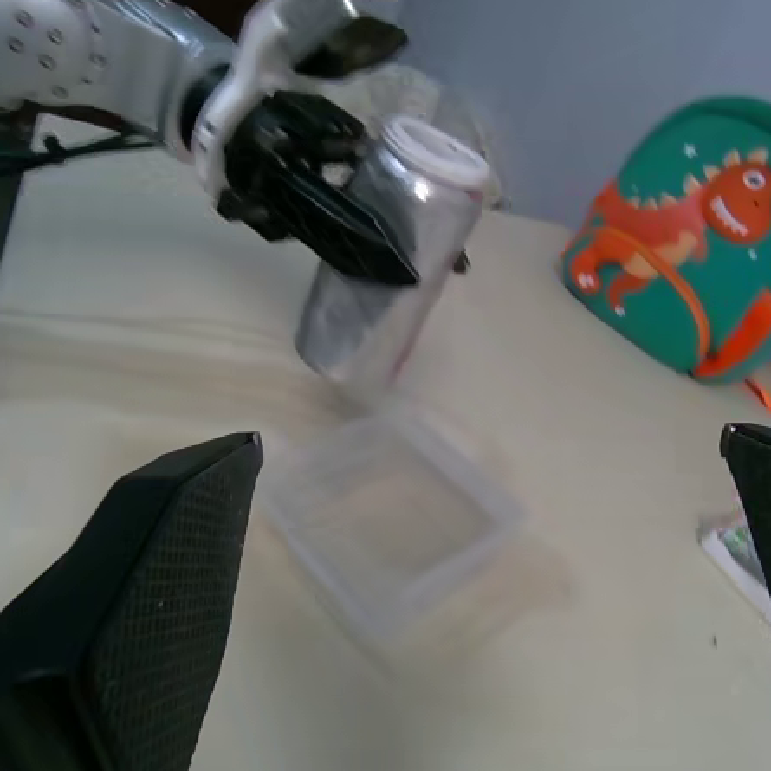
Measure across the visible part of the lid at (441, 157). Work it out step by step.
Actual size ~ 5.1 cm
Endpoints: (385, 126), (485, 182)
Size in pixels = sqrt((485 - 385)**2 + (182 - 126)**2) = 115 px
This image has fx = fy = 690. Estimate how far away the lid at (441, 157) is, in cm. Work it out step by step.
Depth = focal length * actual size / size in pixels = 690 * 5.1 / 115 = 30.6 cm
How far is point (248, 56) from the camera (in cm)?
29.2
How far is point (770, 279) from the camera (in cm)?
63.7
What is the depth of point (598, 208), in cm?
75.0
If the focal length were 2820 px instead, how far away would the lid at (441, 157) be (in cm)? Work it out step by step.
Depth = focal length * actual size / size in pixels = 2820 * 5.1 / 115 = 125.1 cm
